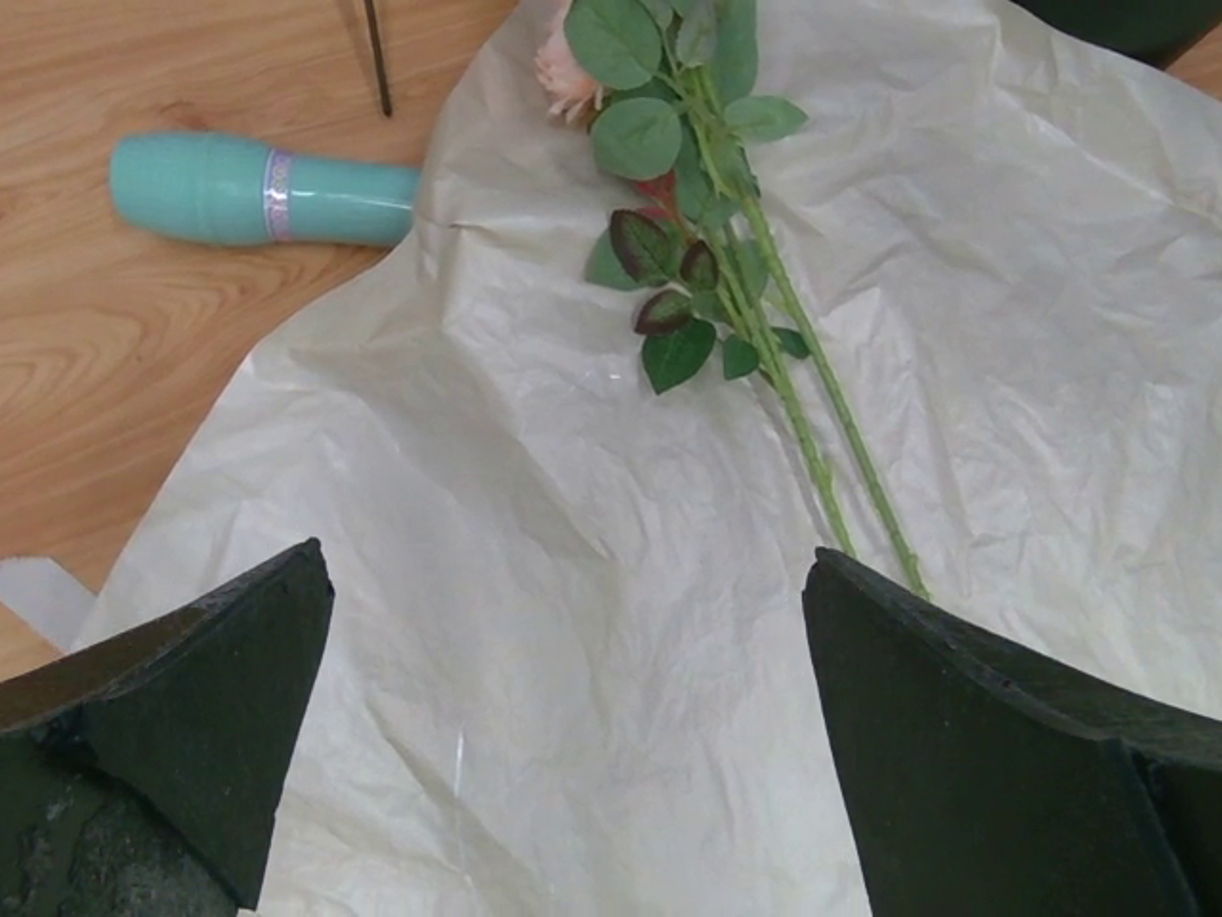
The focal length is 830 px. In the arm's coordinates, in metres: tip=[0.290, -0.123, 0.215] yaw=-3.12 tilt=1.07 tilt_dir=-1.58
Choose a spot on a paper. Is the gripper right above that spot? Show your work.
Paper: at (1079, 262)
Going straight down, the gripper lands at: (545, 590)
Error right in the image ≈ 0.248 m
Error up in the image ≈ 0.154 m
Image right, in the arm's axes = (cos(yaw), sin(yaw)) = (cos(-3.12), sin(-3.12)) = (-1.000, -0.022)
Image up, in the arm's axes = (-sin(yaw), cos(yaw)) = (0.022, -1.000)
Move = error right × image right + error up × image up = 0.248 × (-1.000, -0.022) + 0.154 × (0.022, -1.000) = (-0.245, -0.159) m
Target = tip + move = (0.290, -0.123) + (-0.245, -0.159) = (0.045, -0.282) m
Length of the move = √((-0.245)² + (-0.159)²) = 0.292 m
Lined up (within 0.02 m)? 0.292 ≥ 0.02, so no
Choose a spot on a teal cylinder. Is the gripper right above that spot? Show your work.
Teal cylinder: at (212, 190)
Going straight down, the gripper lands at: (545, 590)
Error right in the image ≈ -0.133 m
Error up in the image ≈ 0.153 m
Image right, in the arm's axes = (cos(yaw), sin(yaw)) = (cos(-3.12), sin(-3.12)) = (-1.000, -0.022)
Image up, in the arm's axes = (-sin(yaw), cos(yaw)) = (0.022, -1.000)
Move = error right × image right + error up × image up = -0.133 × (-1.000, -0.022) + 0.153 × (0.022, -1.000) = (0.136, -0.150) m
Target = tip + move = (0.290, -0.123) + (0.136, -0.150) = (0.426, -0.273) m
Length of the move = √(0.136² + (-0.150)²) = 0.202 m
Lined up (within 0.02 m)? 0.202 ≥ 0.02, so no
